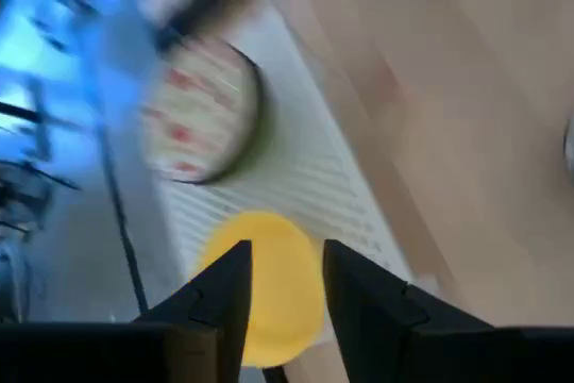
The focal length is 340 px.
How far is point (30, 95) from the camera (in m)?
2.48
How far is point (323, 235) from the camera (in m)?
0.29
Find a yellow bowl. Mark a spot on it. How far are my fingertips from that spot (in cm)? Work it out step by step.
Where the fingertips would meet: pixel (291, 255), depth ≈ 11.0 cm
Yellow bowl: pixel (288, 293), depth ≈ 26.7 cm
Forward = object depth − fingertip depth = 26.7 − 11.0 = 15.7 cm
Right of the fingertips ≈ 1.3 cm
Down from the fingertips ≈ 5.7 cm
Straight-line distance = √(forward² + right² + down²) = √(15.7² + 1.3² + 5.7²) = 16.8 cm
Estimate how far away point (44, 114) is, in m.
2.34
